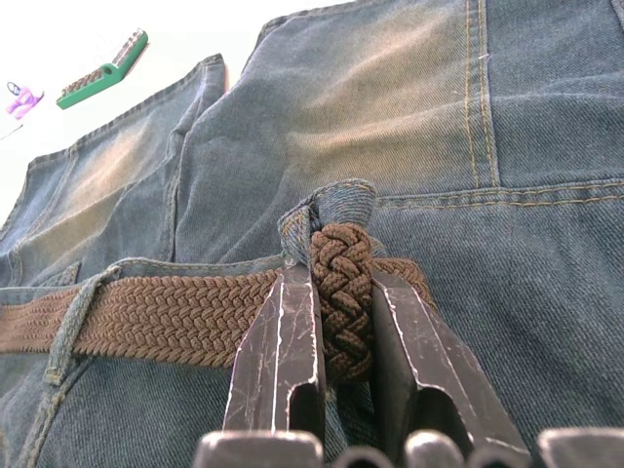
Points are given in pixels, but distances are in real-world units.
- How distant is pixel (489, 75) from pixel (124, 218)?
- 238 mm
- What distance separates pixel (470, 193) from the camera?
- 153 mm
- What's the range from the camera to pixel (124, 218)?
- 259 mm
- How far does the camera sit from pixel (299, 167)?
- 216 mm
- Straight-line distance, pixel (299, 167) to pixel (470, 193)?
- 97 mm
